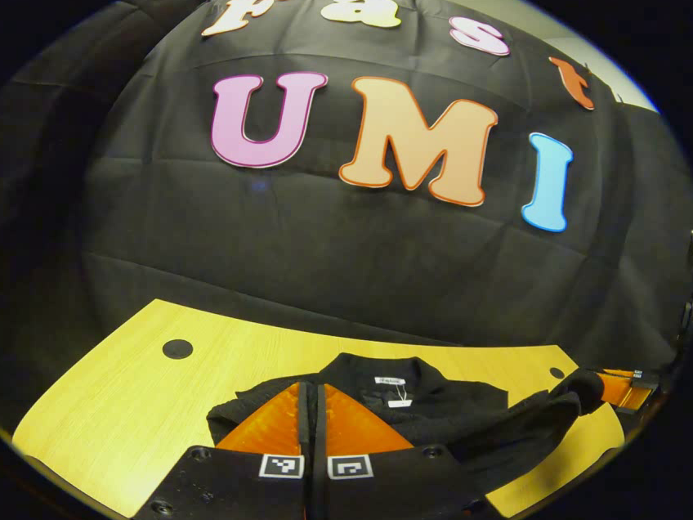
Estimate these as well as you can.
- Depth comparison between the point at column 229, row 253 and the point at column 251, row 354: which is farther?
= point at column 229, row 253
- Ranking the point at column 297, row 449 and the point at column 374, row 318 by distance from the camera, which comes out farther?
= point at column 374, row 318
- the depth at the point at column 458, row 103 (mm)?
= 456
